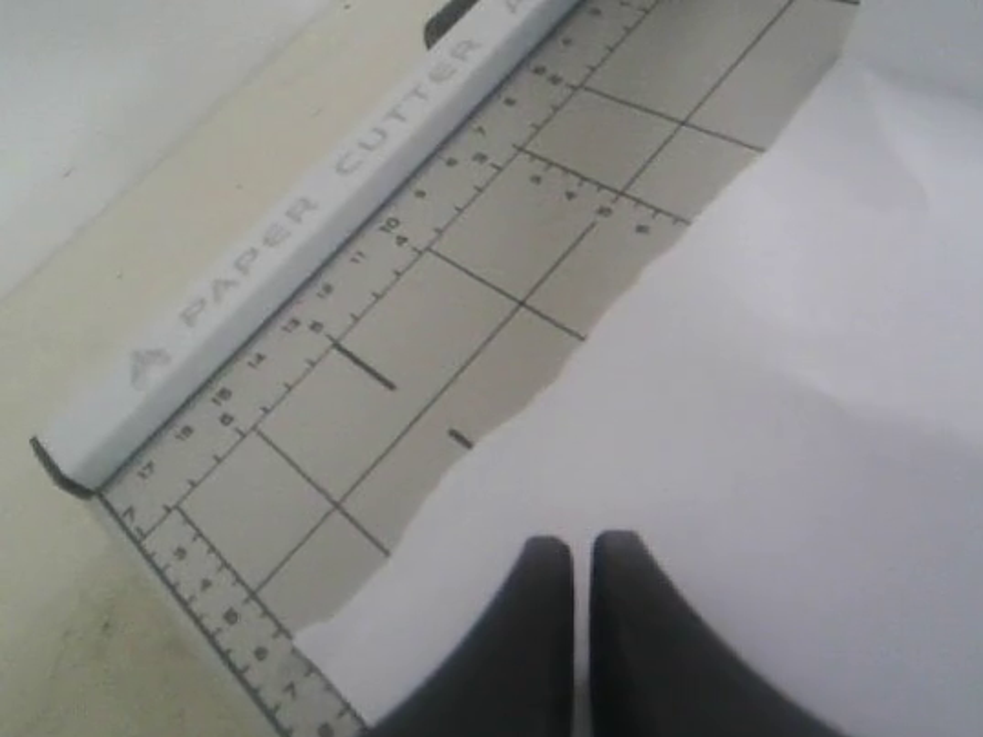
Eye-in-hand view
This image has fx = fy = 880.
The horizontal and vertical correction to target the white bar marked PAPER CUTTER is 58 millimeters left and 35 millimeters up.
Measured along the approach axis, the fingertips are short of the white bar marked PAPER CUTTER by 86 millimeters.
